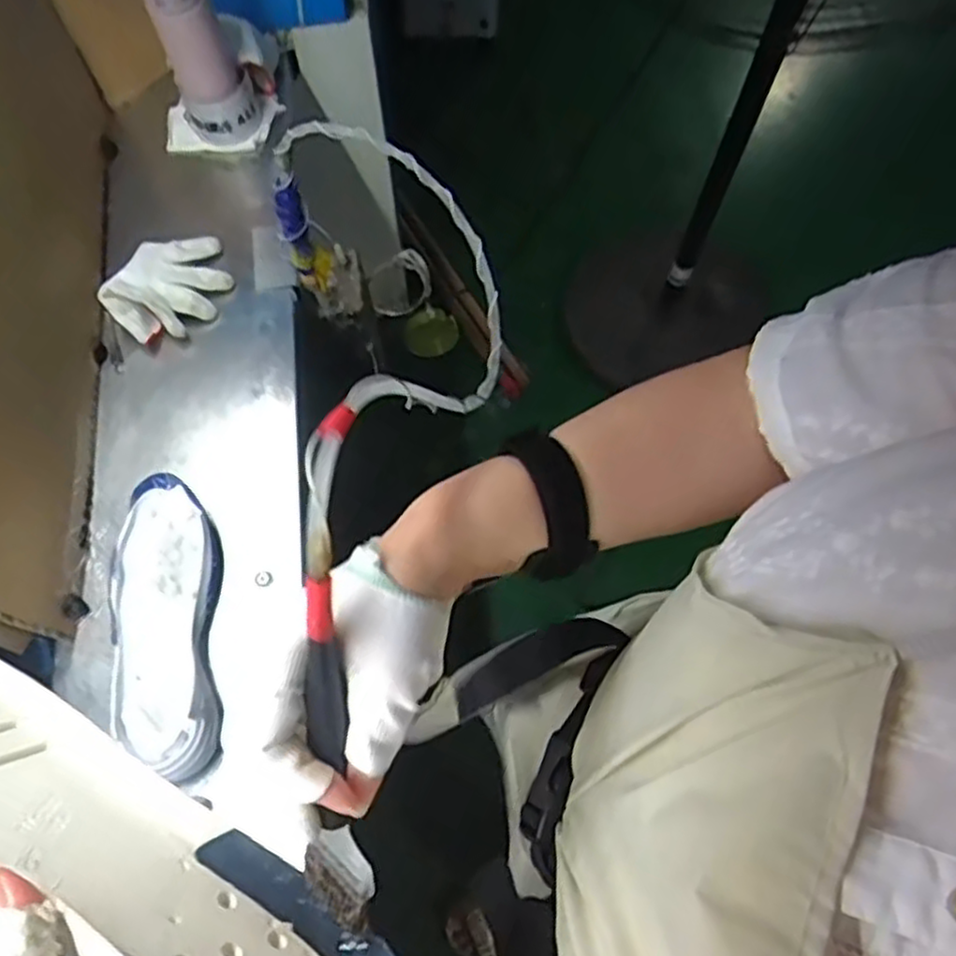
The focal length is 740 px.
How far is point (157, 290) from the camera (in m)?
0.80
